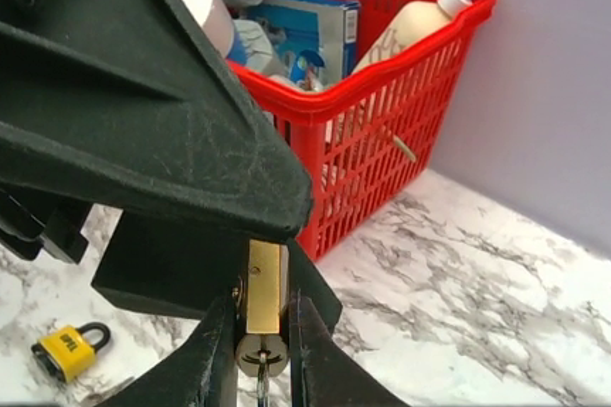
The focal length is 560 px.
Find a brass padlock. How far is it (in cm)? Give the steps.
Position in the image: (63, 353)
Opposite edges: (44, 370), (101, 323)
Apparent size = sqrt((101 - 44)^2 + (370 - 323)^2) = 74 px
True size: about 7.0 cm
Depth = focal length * true size / apparent size = 560 * 7.0 / 74 = 53.0 cm
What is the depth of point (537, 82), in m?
0.603
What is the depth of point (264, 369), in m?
0.130
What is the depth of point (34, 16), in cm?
12.7
